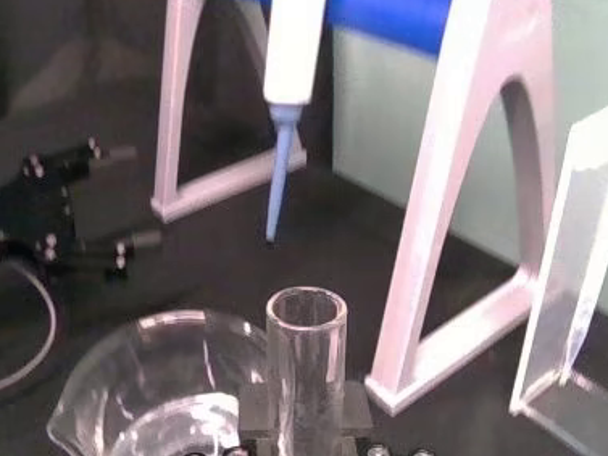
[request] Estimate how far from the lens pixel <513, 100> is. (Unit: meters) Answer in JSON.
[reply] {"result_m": 0.349}
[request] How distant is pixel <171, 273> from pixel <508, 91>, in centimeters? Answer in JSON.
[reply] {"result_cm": 30.2}
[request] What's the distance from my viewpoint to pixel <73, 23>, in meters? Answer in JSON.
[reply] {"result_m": 0.788}
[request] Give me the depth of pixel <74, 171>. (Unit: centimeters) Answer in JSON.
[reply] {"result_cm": 43.1}
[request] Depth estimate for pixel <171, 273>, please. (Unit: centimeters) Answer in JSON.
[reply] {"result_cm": 52.1}
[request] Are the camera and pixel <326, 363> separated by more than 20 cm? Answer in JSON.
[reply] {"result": false}
